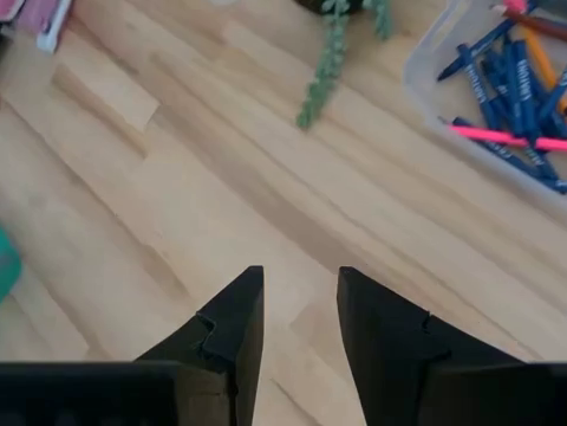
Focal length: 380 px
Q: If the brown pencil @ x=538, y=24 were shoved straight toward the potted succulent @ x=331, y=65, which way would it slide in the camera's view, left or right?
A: left
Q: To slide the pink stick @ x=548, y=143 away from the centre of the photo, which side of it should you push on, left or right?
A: left
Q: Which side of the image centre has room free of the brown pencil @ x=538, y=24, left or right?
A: left
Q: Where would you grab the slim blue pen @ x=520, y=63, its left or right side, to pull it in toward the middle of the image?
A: left
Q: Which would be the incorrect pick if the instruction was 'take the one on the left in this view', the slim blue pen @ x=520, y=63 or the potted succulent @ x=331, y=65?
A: the slim blue pen
